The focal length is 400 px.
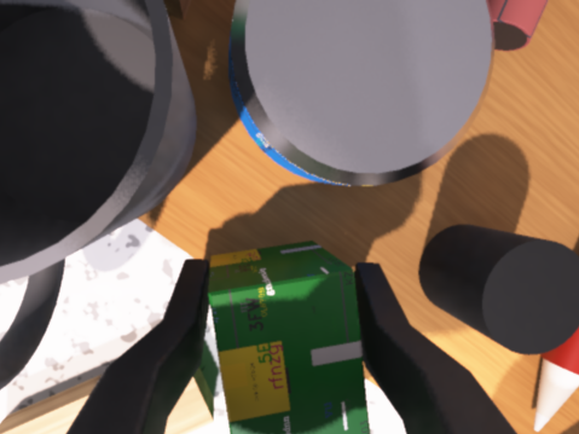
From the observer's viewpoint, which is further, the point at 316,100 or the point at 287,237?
the point at 287,237

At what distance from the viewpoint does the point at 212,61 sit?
0.482 feet

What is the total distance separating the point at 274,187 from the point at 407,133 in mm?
54

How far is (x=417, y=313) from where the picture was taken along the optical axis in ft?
0.57

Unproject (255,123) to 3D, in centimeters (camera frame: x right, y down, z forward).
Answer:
(-1.0, -2.8, 12.2)

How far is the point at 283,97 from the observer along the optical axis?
11.8 cm

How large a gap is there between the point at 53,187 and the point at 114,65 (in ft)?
0.16

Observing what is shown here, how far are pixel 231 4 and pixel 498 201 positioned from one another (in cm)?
13.4

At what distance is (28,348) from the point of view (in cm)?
10.9

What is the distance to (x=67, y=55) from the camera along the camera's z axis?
0.13 meters

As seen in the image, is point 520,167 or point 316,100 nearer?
point 316,100

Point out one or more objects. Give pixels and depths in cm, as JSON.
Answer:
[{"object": "box", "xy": [288, 341], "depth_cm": 11.0}, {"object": "cylinder", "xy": [507, 285], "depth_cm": 13.2}, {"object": "mug", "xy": [17, 157], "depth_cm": 13.5}, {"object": "can", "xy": [359, 82], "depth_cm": 12.2}]

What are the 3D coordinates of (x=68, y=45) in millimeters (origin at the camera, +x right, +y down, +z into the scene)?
(-76, -59, 134)

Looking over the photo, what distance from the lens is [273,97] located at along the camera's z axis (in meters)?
0.12

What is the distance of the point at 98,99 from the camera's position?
138 mm

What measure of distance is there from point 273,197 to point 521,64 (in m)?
0.12

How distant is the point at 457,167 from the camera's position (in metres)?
0.17
